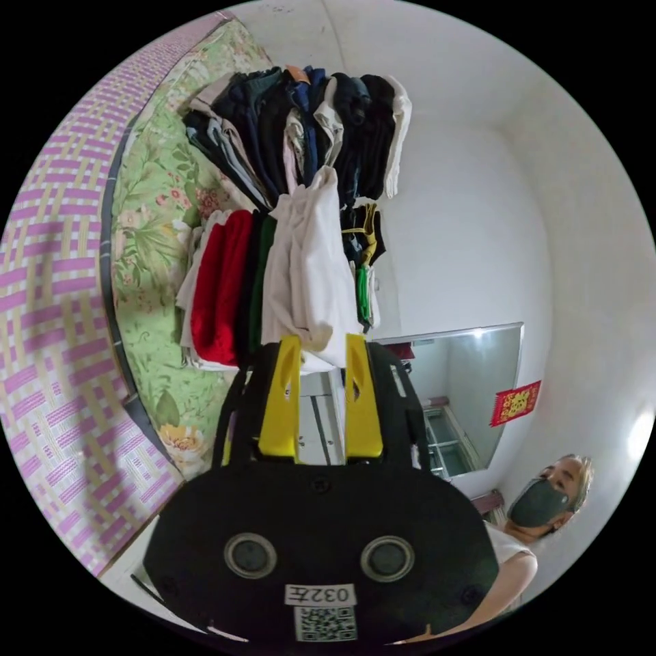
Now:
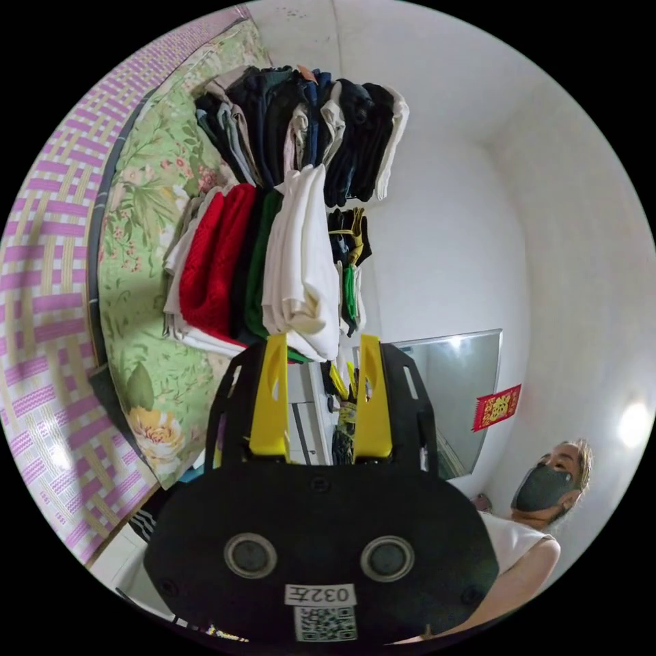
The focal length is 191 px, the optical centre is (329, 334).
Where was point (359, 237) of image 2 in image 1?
[371, 235]
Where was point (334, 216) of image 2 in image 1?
[346, 214]
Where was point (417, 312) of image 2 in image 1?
[437, 305]
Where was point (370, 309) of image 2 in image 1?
[388, 303]
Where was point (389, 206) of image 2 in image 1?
[403, 197]
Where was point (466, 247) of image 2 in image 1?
[486, 237]
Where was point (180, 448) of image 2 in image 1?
[203, 452]
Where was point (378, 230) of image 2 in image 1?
[394, 222]
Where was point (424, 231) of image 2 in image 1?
[442, 221]
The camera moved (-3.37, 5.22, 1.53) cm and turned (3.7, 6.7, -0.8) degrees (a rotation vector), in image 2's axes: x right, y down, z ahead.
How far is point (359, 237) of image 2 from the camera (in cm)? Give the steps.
Same point in image 1: (371, 235)
Lens distortion: too large to triangulate
Estimated depth ≈ 75.1 cm
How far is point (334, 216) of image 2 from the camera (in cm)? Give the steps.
Same point in image 1: (346, 214)
Lens distortion: too large to triangulate
Estimated depth ≈ 80.0 cm
